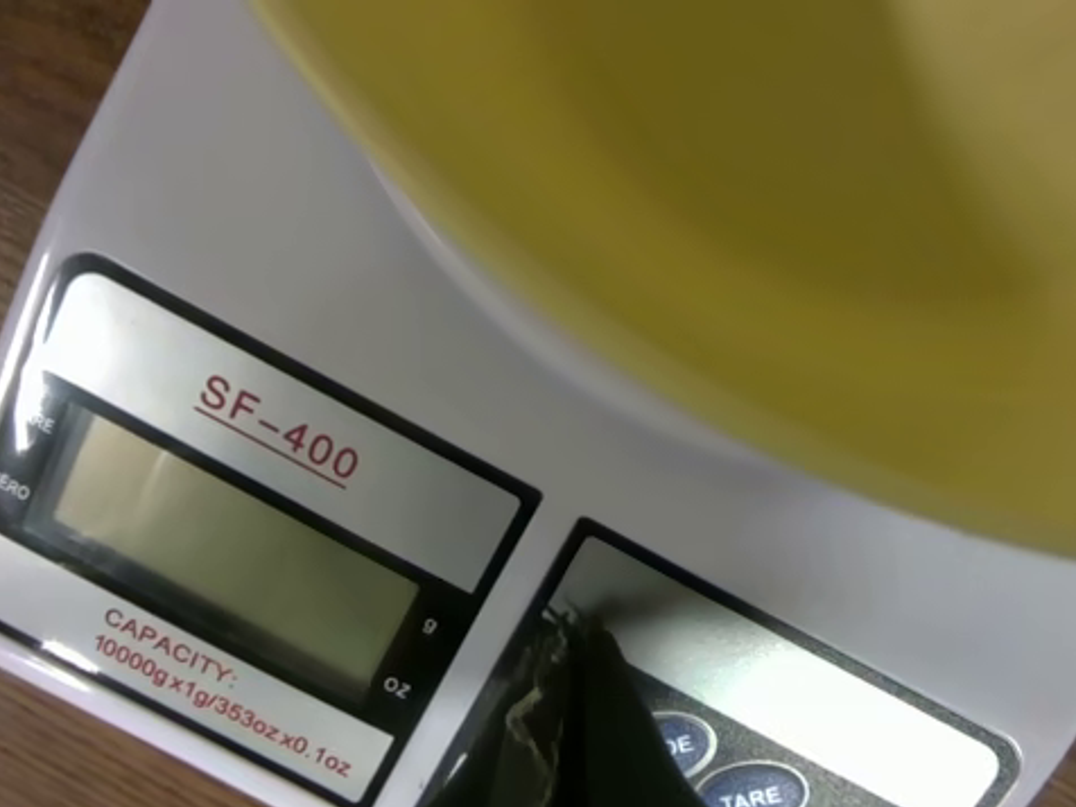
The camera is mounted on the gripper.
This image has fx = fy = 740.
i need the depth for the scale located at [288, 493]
About 9.7 centimetres
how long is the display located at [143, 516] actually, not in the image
About 5.1 centimetres
